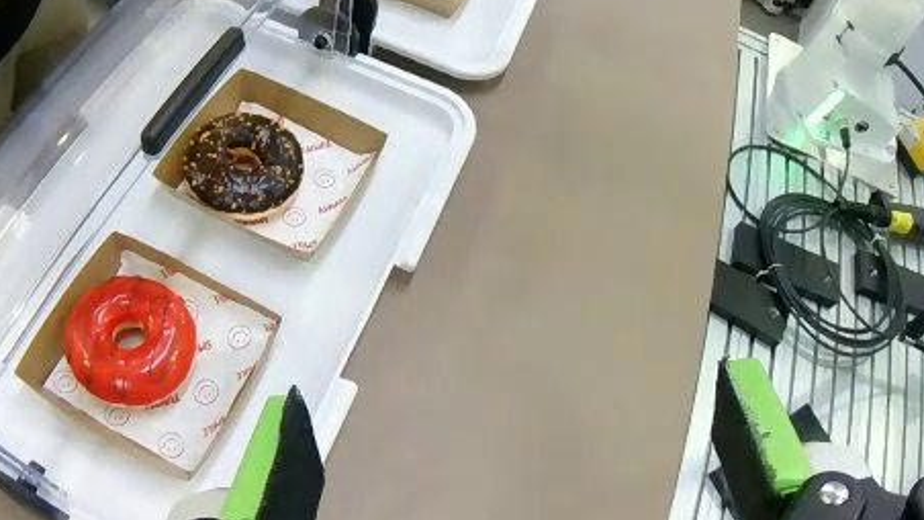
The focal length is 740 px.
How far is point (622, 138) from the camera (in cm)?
69.9
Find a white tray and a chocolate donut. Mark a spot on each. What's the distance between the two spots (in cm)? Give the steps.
White tray: pixel (111, 492), depth ≈ 41.0 cm
Chocolate donut: pixel (242, 164), depth ≈ 55.6 cm
Gap across the image ≈ 21.7 cm
Depth gap = 55.6 - 41.0 = 14.6 cm
Distance = √(gap across the image² + depth gap²) = √(21.7² + 14.6²) = 26.2 cm
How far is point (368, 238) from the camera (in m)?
0.57
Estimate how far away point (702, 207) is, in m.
0.67
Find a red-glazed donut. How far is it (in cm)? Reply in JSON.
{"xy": [129, 377], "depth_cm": 43.6}
